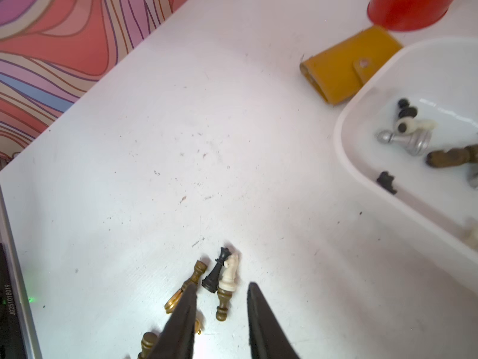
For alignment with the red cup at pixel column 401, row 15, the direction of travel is right.
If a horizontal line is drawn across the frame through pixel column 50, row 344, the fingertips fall above it.
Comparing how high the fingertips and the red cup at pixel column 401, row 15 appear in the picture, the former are lower.
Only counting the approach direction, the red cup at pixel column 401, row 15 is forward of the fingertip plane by 26.7 cm.
